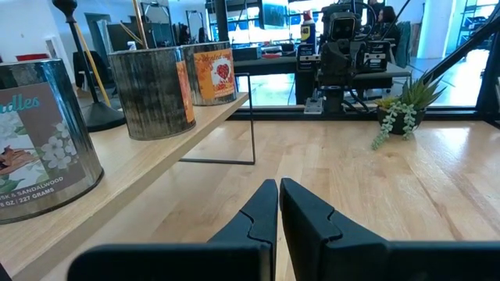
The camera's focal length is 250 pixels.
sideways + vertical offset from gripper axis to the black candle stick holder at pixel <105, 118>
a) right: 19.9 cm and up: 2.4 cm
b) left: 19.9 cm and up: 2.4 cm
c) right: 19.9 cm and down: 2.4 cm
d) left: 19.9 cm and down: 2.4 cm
d) left: 19.9 cm and down: 2.4 cm
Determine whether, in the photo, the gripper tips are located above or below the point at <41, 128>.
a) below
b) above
a) below
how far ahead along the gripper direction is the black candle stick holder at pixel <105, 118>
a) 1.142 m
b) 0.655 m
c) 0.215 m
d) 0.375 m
c) 0.215 m
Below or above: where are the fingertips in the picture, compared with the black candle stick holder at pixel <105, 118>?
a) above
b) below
b) below
